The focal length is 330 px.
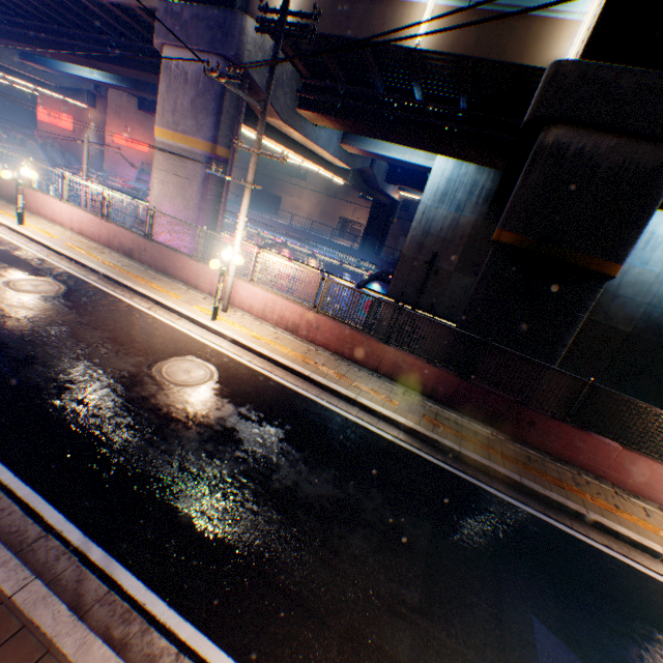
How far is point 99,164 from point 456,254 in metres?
42.2

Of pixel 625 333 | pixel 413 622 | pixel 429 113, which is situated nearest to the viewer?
pixel 413 622

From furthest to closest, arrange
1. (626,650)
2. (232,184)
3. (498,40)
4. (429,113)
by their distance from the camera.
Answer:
1. (232,184)
2. (429,113)
3. (498,40)
4. (626,650)

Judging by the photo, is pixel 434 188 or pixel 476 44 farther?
pixel 434 188

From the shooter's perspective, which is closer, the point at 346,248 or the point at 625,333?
the point at 625,333

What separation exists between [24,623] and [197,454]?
9.03 feet

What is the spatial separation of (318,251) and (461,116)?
60.7 feet

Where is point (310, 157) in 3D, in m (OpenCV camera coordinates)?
(-1.32, -10.75, 20.53)

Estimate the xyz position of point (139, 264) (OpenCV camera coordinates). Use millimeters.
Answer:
(-7586, -2638, 13086)

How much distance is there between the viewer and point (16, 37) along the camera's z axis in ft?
70.1

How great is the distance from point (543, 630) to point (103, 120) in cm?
5137

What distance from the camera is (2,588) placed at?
323 cm

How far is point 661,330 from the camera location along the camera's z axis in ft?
52.9

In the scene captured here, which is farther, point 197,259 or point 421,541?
point 197,259

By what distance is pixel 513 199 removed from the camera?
9.43 m

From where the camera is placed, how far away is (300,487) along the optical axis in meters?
5.70

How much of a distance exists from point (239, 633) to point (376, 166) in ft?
95.8

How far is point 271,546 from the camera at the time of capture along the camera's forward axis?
462 cm

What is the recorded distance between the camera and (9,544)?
12.2 feet

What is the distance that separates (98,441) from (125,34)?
21.8 metres

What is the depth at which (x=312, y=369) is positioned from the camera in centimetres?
936

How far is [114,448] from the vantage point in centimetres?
532

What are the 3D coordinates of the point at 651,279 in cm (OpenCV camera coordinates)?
(1530, -251, 1588)
